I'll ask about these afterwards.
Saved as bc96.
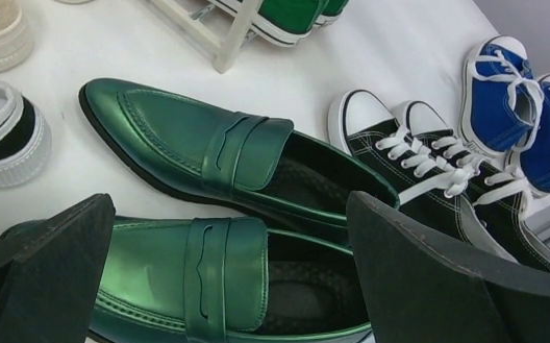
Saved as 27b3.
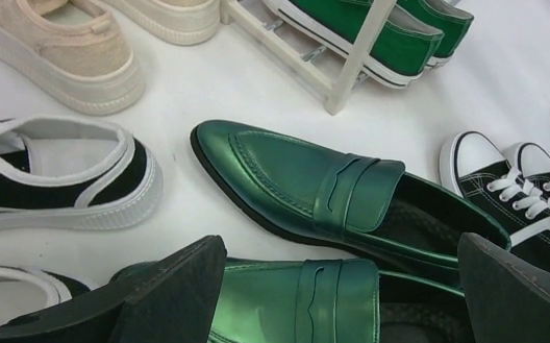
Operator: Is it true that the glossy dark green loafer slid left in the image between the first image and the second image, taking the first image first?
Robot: No.
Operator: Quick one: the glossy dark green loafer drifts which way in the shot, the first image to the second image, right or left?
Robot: Right.
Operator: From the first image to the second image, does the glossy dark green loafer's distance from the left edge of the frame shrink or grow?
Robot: Grow.
